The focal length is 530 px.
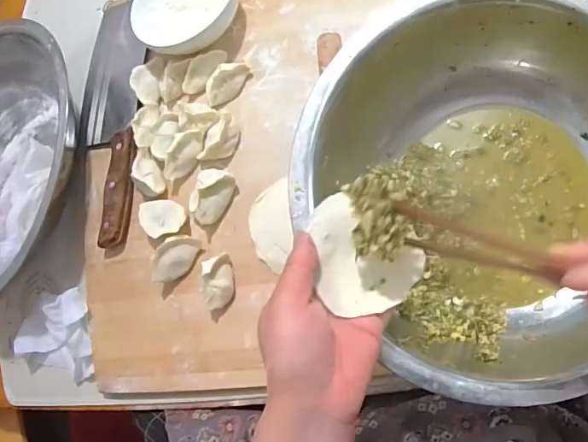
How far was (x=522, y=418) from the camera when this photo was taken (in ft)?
1.377

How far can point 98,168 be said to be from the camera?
59.9cm

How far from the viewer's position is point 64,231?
24.60 inches

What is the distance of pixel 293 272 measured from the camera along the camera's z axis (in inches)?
12.37

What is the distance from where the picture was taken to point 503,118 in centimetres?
48.3

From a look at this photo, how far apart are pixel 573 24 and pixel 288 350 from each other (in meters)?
0.357

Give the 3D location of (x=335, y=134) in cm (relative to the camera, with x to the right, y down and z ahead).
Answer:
(3.2, -7.0, 42.6)

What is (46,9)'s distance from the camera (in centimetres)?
71.3

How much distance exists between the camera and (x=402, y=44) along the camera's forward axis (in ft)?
1.385

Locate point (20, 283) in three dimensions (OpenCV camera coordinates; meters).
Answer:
(-0.379, 0.073, 0.635)

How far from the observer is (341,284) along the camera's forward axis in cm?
33.8

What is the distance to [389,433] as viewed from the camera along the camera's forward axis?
1.447 ft

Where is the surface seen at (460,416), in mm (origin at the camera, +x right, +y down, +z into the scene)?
(144, 179, 439)
